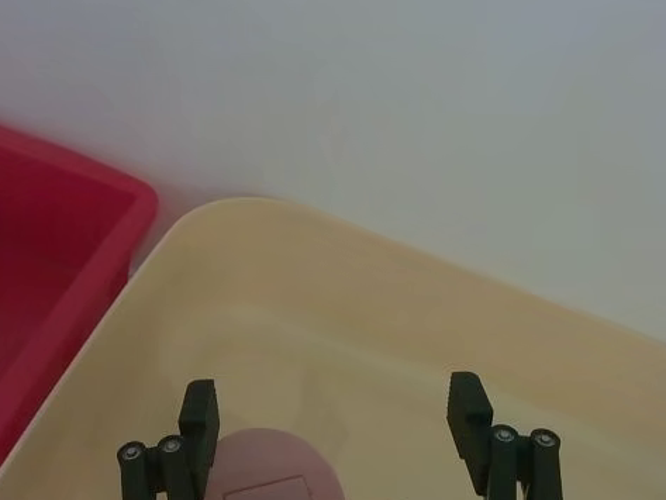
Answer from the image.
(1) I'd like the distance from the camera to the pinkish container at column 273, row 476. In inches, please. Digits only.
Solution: 6.5
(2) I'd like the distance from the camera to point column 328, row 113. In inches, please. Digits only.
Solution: 9.7
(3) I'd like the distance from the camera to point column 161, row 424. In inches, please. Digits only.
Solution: 9.7
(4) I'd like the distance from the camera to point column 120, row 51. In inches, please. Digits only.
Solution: 9.8
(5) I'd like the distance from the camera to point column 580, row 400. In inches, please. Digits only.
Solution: 12.3
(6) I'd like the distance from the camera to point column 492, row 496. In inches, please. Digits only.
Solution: 5.1
